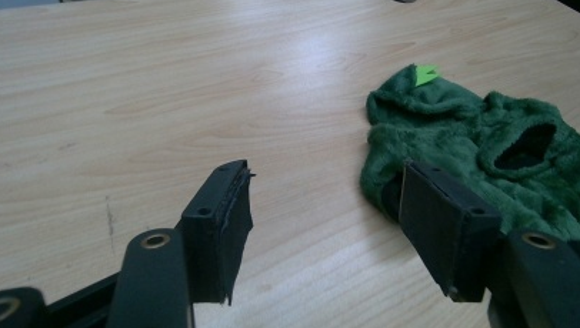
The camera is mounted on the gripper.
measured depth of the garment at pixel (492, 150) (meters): 0.227
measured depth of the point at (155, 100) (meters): 0.263
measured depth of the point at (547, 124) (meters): 0.227
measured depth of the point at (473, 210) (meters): 0.070
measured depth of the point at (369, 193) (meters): 0.218
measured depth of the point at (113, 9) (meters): 0.335
